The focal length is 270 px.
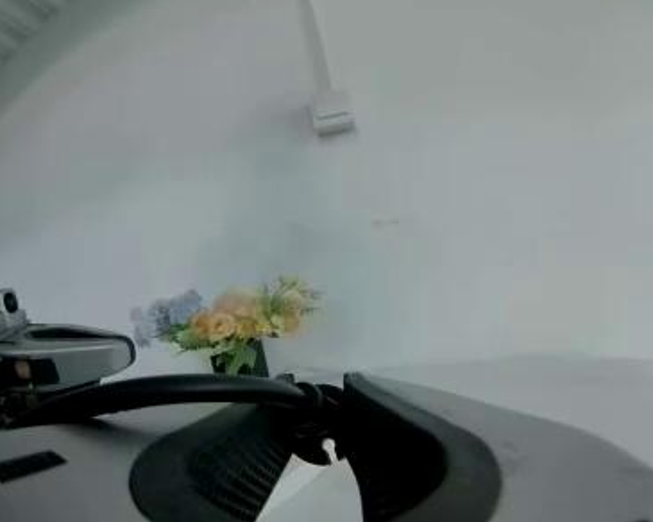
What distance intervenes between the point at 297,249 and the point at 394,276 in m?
0.223

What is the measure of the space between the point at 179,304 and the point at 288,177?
36.4 cm

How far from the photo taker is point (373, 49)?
564 millimetres

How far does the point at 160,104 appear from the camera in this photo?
0.635 metres

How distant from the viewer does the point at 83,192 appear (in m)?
0.686

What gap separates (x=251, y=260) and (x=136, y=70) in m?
0.758

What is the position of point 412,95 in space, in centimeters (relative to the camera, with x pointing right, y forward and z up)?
(20.8, 56.1, 39.1)

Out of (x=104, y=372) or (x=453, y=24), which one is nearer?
(x=104, y=372)

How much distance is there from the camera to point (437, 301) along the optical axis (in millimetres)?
578

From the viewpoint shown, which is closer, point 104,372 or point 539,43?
point 104,372

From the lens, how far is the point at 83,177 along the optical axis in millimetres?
683

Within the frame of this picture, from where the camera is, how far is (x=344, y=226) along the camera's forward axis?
594 millimetres

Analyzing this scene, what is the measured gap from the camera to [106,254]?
681 mm

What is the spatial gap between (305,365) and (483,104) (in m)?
0.765

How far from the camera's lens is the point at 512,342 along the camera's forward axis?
56.2 centimetres

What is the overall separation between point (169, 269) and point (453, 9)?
106.7 cm

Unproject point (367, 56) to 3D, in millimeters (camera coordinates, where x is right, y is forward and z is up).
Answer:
(108, 566, 511)

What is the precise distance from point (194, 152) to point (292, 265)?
1.305ft

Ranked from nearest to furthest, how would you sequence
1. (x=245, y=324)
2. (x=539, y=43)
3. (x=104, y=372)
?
(x=104, y=372) < (x=245, y=324) < (x=539, y=43)

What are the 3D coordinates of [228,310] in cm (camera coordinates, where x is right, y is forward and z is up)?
(-15.9, 42.1, -8.1)

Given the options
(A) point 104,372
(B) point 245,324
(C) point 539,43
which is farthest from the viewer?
(C) point 539,43

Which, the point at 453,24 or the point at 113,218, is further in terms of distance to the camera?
the point at 113,218

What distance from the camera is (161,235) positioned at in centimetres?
65.1
